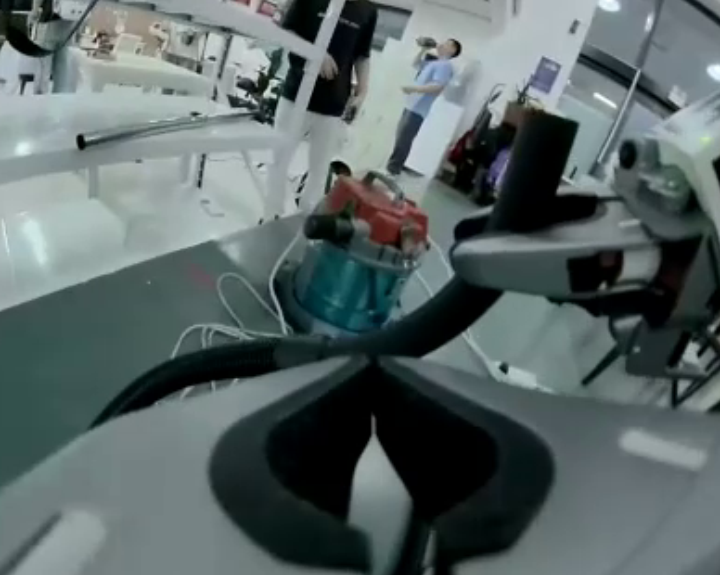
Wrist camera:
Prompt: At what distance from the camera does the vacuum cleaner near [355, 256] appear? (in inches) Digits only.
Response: 24.0

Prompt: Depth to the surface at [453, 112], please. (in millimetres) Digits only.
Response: 2993

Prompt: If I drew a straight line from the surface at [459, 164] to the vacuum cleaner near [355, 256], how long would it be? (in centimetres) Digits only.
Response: 350.3

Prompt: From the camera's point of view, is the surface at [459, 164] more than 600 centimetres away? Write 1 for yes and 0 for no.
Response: 0

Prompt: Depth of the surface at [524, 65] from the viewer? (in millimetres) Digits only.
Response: 2624

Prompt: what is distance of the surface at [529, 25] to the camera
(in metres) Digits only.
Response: 2.321

